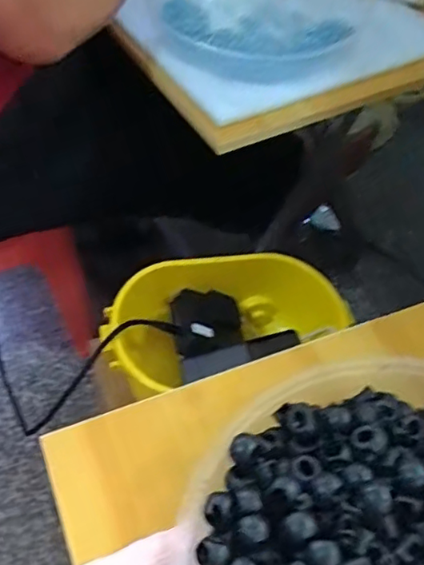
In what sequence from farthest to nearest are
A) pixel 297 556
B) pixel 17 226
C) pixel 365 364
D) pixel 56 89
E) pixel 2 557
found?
pixel 2 557 → pixel 17 226 → pixel 56 89 → pixel 365 364 → pixel 297 556

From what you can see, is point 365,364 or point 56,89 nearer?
point 365,364

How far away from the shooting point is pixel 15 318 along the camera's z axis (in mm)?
1022

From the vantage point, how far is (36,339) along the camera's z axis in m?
0.998

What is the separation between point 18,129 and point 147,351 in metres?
0.278

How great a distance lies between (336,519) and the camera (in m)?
0.267

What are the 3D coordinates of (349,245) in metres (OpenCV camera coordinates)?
(0.288, -0.076, 1.200)

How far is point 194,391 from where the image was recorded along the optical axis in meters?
0.357

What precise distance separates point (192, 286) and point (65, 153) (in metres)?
0.207

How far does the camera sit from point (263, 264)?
636mm

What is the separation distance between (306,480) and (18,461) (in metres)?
0.691

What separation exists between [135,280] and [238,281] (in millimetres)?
119

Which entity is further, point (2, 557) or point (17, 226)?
point (2, 557)

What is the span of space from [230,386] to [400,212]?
38.61 inches

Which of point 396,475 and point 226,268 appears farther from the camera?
point 226,268

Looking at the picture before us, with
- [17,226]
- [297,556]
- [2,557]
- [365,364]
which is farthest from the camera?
[2,557]

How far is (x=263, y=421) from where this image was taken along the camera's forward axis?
0.310 meters

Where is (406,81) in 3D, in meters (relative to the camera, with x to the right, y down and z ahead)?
(0.203, -0.209, 0.606)

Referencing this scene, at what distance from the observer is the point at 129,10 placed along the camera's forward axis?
0.632 meters

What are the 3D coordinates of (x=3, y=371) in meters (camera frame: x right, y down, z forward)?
(-0.348, 0.149, 0.950)

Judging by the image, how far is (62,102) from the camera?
613mm

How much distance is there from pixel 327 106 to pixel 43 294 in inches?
26.16

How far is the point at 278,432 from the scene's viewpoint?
31.0cm
